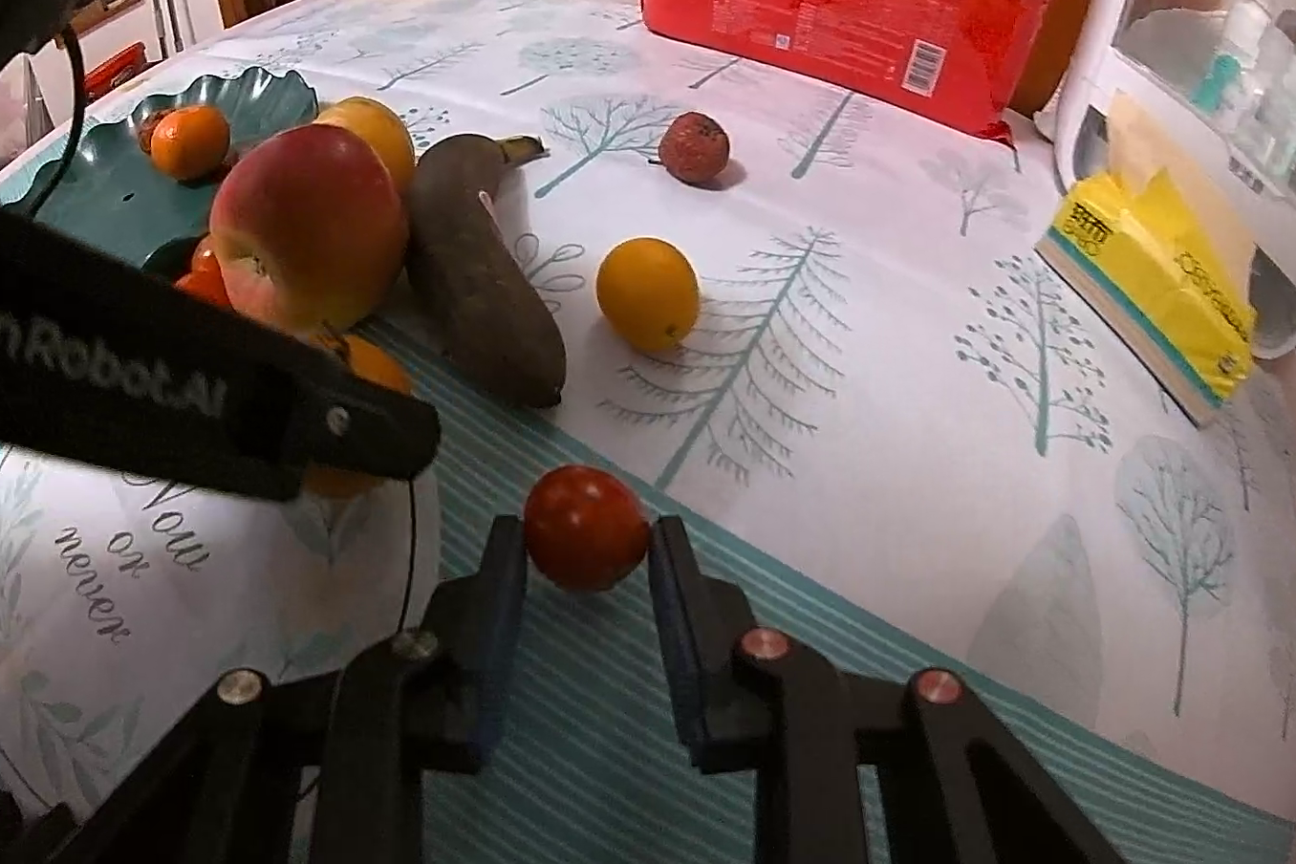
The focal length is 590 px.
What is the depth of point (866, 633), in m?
0.129
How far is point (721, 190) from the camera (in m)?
0.247
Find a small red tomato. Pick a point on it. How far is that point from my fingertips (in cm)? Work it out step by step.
Where the fingertips would meet: pixel (591, 542), depth ≈ 12.9 cm
Small red tomato: pixel (586, 529), depth ≈ 11.6 cm
Ahead = object depth − fingertip depth = 11.6 − 12.9 = -1.3 cm
Right of the fingertips ≈ -0.1 cm
Down from the fingertips ≈ -0.7 cm
Total distance = √(ahead² + right² + down²) = √((-1.3)² + (-0.1)² + (-0.7)²) = 1.5 cm
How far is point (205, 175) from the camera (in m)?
0.250
